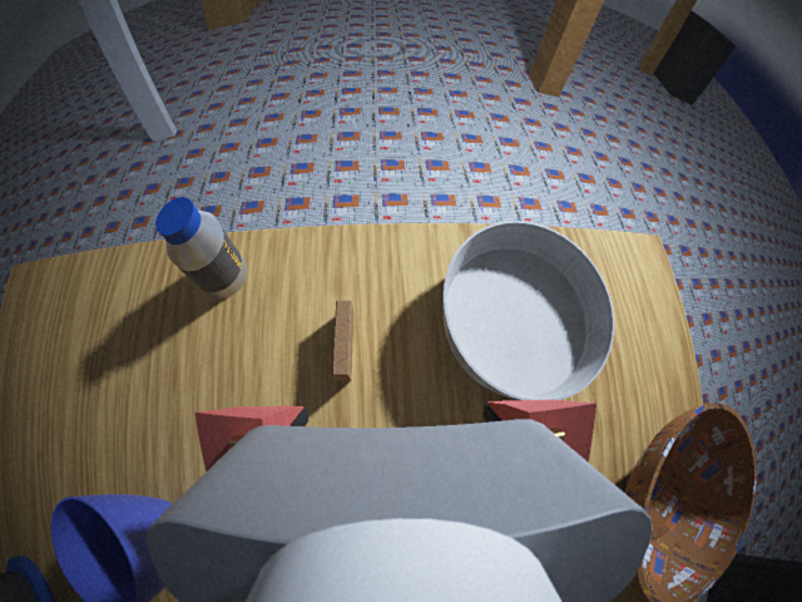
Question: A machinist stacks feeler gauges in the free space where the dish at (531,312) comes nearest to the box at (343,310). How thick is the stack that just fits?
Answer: 0.064 m

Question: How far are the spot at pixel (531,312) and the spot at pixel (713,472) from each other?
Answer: 0.266 m

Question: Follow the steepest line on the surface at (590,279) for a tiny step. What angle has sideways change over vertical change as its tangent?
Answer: 9°

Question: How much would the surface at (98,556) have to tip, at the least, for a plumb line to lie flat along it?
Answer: 5°

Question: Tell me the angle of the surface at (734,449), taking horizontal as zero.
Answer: 75°

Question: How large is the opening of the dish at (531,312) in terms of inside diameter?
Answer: 0.138 m

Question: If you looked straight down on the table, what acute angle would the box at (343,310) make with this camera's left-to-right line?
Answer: 90°

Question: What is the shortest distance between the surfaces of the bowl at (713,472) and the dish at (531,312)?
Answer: 0.076 m

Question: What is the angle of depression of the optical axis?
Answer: 69°

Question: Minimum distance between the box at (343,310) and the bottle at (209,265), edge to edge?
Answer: 0.088 m

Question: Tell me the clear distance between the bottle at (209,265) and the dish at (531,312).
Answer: 0.160 m

